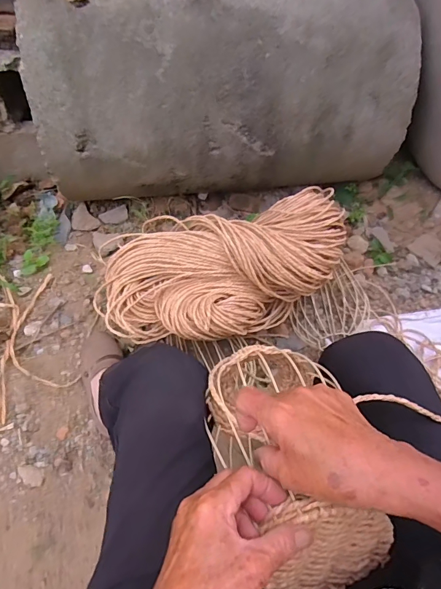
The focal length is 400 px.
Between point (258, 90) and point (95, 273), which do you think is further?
point (95, 273)

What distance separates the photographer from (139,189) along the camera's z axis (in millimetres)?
1024

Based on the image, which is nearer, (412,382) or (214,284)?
(412,382)

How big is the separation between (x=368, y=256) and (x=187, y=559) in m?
1.013

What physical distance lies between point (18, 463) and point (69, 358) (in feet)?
0.757

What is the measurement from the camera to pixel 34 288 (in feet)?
3.383

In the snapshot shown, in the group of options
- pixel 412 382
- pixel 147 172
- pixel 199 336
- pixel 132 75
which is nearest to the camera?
pixel 412 382

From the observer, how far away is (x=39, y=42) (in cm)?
79.4

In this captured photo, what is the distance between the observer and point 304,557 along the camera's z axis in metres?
0.325

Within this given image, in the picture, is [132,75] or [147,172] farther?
[147,172]

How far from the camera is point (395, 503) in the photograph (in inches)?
9.75

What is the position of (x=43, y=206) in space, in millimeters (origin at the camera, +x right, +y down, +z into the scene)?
(-528, -262, 1188)

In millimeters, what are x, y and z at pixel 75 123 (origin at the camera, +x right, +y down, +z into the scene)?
(-303, -358, 835)

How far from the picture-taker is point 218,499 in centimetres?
28.5

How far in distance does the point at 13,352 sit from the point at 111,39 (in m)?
0.701

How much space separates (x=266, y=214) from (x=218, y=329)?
1.038 feet

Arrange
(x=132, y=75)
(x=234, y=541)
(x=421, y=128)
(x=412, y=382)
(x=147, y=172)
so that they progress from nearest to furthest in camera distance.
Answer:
(x=234, y=541)
(x=412, y=382)
(x=132, y=75)
(x=147, y=172)
(x=421, y=128)

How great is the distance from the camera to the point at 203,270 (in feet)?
2.566

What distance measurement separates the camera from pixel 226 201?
1241mm

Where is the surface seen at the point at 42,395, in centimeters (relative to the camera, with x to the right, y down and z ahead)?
(-38.1, 21.5, 85.4)

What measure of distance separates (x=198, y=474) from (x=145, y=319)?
47.5 cm

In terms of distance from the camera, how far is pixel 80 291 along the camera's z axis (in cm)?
102.0

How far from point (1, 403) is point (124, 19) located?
0.836 metres
